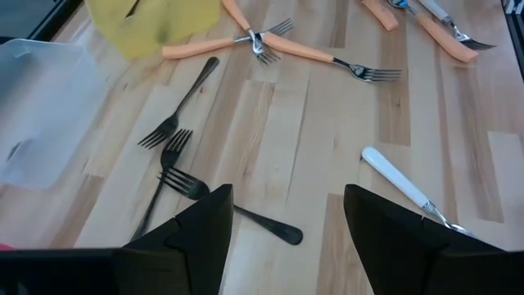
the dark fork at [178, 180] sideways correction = 4.4 inches to the left.
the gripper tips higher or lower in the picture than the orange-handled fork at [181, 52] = Lower.
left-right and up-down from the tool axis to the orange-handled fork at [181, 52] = 5.4 inches to the left, 2.3 inches up.
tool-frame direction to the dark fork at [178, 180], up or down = Down.
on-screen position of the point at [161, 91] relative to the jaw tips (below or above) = Above.
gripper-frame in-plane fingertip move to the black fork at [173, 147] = 4.9 inches to the left, 2.2 inches down.
